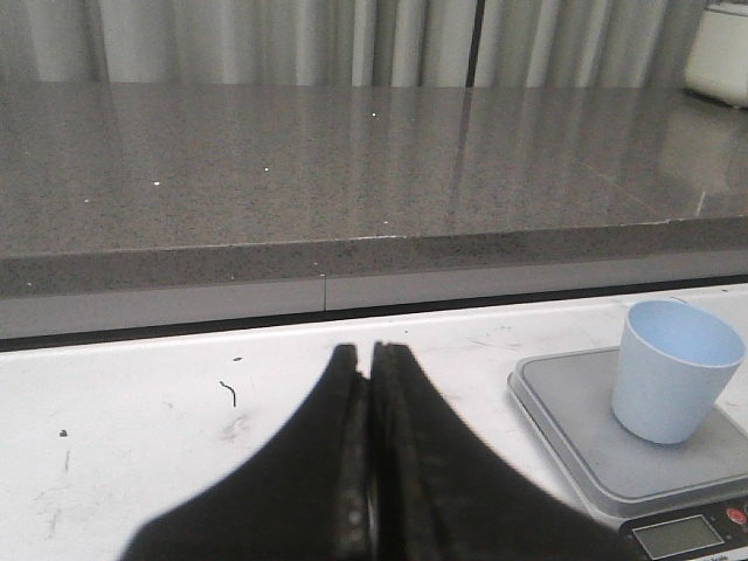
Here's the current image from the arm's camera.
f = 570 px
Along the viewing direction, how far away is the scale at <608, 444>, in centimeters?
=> Approximately 41.0cm.
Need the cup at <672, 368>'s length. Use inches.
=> I'd put the cup at <672, 368> at 4.0in.
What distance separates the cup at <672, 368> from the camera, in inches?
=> About 14.6in from the camera.
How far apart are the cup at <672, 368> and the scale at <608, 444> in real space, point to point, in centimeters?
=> ~7.7cm
